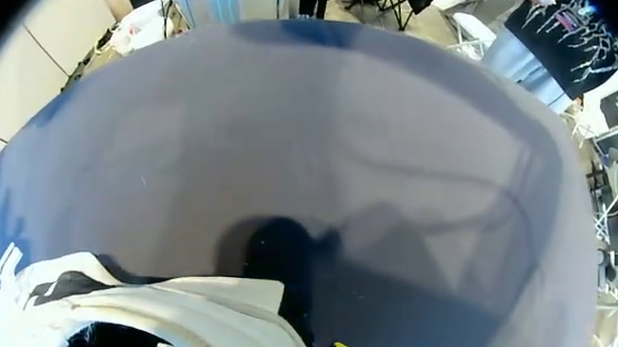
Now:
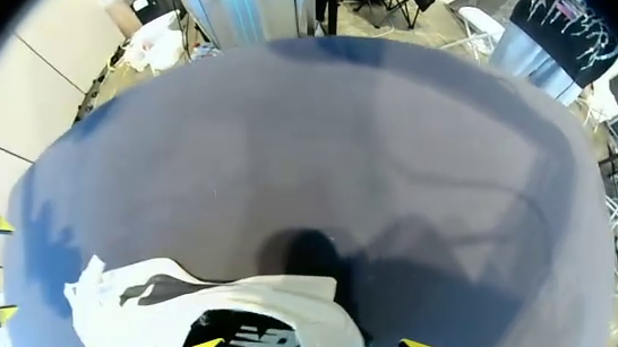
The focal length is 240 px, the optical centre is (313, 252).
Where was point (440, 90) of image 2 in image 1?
[418, 77]
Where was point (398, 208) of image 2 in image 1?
[361, 200]
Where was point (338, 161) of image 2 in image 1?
[294, 145]
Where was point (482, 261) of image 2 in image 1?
[459, 264]
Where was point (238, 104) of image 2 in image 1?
[193, 86]
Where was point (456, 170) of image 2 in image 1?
[431, 160]
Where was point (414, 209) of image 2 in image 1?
[380, 202]
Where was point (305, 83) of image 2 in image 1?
[267, 63]
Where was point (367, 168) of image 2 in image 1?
[326, 154]
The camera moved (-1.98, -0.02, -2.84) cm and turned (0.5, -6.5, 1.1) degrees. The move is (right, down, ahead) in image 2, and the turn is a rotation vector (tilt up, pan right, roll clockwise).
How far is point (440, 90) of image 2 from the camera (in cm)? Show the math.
Same point in image 1: (418, 77)
Lens distortion: too large to triangulate
Depth by eye ≈ 21.1 cm
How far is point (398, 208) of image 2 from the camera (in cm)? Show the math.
Same point in image 1: (361, 200)
Lens distortion: small
Corrected for the turn = (361, 200) rotated by (-0.5, 6.5, -1.1) degrees = (389, 199)
Disparity in x = 389 - 398 = -9 px, too small to triangulate
Depth by eye ≈ 20.2 cm
